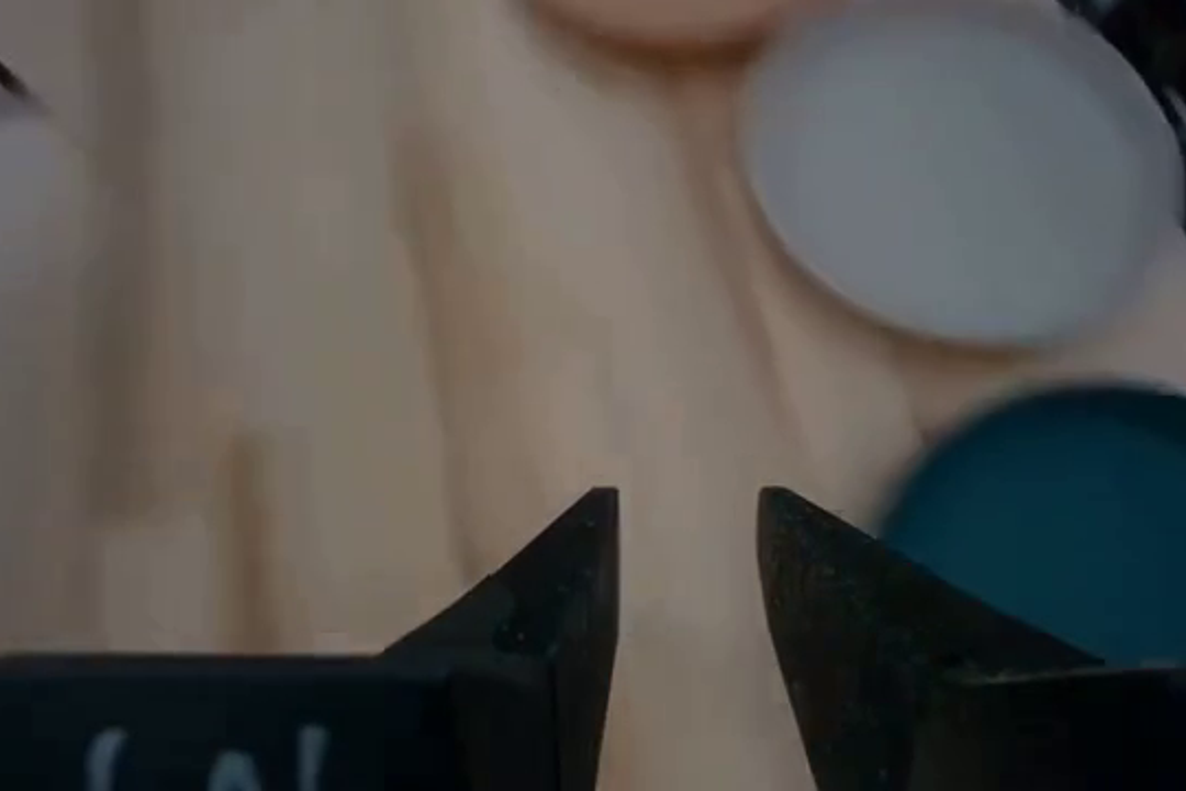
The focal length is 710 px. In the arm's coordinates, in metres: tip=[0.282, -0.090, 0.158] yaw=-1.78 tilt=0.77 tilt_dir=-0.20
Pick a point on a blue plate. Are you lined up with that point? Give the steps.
Blue plate: pixel (1110, 506)
Going straight down, the gripper lands at: (670, 638)
Gap right in the image ≈ 0.171 m
Gap up in the image ≈ 0.047 m
Image right, in the arm's axes = (cos(yaw), sin(yaw)) = (cos(-1.78), sin(-1.78)) = (-0.208, -0.978)
Image up, in the arm's axes = (-sin(yaw), cos(yaw)) = (0.978, -0.208)
Move = gap right × image right + gap up × image up = 0.171 × (-0.208, -0.978) + 0.047 × (0.978, -0.208) = (0.010, -0.177) m
Goal = tip + move = (0.282, -0.090) + (0.010, -0.177) = (0.292, -0.267) m
Length of the move = √(0.010² + (-0.177)²) = 0.177 m
Lined up (within 0.02 m)? 0.177 ≥ 0.02, so no
